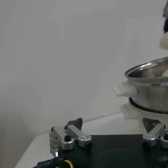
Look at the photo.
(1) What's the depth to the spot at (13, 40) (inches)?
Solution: Estimated at 25.0in.
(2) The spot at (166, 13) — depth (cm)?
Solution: It's 37.3cm away.
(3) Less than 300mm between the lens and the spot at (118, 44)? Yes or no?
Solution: No.
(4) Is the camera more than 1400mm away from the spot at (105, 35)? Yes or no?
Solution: No.
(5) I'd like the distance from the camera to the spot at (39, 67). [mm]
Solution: 655mm or so.
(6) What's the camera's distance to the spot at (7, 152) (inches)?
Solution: Around 29.0in.
